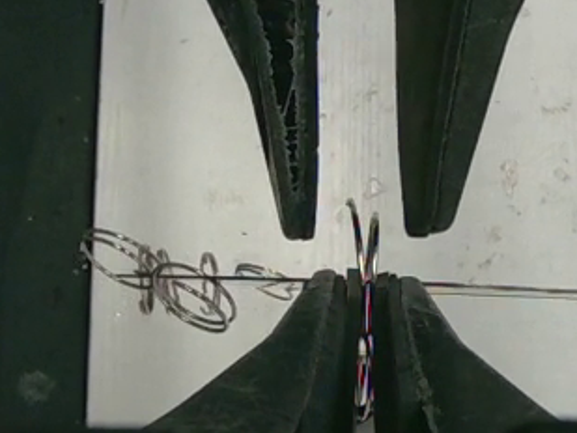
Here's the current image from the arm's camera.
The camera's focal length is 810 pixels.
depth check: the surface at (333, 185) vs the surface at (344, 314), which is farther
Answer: The surface at (333, 185)
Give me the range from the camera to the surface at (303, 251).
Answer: 43.7 centimetres
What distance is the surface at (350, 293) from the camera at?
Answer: 14.0 centimetres
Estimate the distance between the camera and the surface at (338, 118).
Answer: 44.8 centimetres
